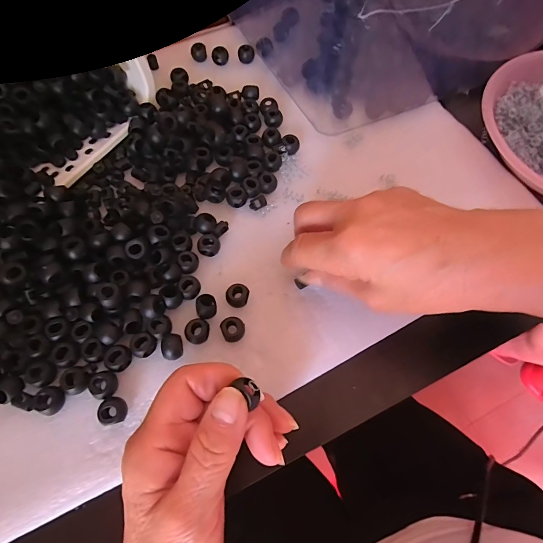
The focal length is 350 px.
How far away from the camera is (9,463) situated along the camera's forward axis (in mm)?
225

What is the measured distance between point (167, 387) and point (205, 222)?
5.35 inches

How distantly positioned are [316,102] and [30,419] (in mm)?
344

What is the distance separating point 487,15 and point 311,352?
0.386m

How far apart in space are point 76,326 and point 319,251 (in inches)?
6.96

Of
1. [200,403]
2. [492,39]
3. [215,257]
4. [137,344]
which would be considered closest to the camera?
[200,403]

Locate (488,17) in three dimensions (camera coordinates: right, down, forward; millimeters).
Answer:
(221, -259, 360)

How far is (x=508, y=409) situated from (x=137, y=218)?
1048 mm

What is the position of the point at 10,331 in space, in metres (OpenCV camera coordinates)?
(-0.180, 0.041, 0.244)

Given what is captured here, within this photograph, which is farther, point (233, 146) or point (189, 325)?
point (233, 146)

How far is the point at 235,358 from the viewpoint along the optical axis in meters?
0.250

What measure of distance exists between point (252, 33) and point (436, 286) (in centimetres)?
34.6

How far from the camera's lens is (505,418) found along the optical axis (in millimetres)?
925

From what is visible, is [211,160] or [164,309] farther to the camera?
[211,160]

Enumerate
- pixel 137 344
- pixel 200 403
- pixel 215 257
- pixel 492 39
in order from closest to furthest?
pixel 200 403 → pixel 137 344 → pixel 215 257 → pixel 492 39

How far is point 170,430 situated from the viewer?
17.6cm

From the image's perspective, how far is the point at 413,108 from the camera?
34.7 cm

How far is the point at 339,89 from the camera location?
0.342 m

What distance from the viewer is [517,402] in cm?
90.9

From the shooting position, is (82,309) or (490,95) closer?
(82,309)

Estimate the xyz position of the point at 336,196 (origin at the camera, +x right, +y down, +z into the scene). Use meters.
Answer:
(0.055, -0.064, 0.300)

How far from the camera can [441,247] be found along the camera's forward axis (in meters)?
0.179

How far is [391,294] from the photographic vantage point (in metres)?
0.194
